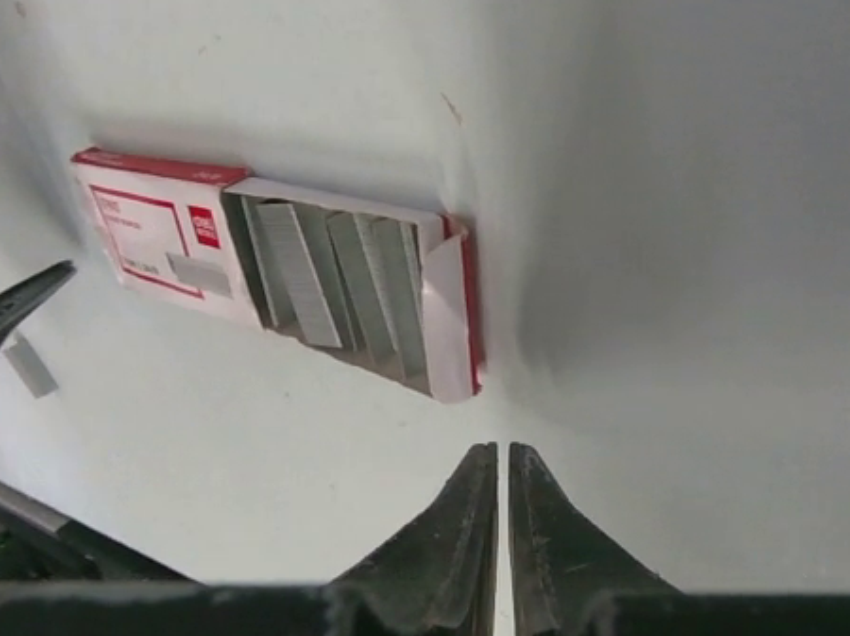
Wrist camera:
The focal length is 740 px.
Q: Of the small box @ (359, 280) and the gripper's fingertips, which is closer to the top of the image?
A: the small box @ (359, 280)
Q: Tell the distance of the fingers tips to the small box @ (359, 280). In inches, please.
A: ~1.8 inches
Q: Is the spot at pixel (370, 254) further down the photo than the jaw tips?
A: no
